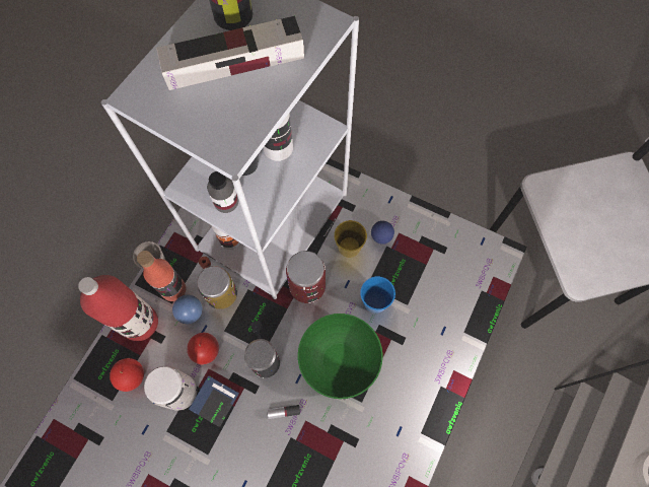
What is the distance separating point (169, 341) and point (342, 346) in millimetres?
399

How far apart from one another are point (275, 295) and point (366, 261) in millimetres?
238

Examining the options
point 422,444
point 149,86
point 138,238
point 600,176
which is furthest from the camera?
point 138,238

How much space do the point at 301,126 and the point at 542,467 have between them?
5.016 ft

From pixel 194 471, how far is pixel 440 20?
2.253m

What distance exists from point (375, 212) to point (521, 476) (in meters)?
1.168

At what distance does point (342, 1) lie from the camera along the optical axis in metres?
2.697

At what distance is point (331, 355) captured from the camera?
129.7cm

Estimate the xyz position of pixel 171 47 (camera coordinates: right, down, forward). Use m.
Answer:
(-0.214, -0.275, 0.797)

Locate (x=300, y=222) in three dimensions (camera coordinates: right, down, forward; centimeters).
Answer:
(-5.9, -5.1, 140.2)

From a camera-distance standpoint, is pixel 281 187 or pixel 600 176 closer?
pixel 281 187

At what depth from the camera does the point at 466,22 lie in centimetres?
264.9

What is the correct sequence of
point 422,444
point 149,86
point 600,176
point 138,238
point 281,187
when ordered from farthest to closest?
point 138,238, point 600,176, point 422,444, point 281,187, point 149,86

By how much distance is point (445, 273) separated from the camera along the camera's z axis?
1368 millimetres

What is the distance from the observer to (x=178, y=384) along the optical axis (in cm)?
113.9

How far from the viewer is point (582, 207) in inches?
71.49

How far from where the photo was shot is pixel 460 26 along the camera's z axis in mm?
2641

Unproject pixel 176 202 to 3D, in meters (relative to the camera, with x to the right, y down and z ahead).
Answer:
(-0.283, -0.079, 1.090)

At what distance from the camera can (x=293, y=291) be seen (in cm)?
128.5

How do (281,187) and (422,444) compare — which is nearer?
(281,187)

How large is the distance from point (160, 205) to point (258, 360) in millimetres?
1333

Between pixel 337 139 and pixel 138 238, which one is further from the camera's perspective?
pixel 138 238

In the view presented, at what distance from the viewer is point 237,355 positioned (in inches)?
51.26
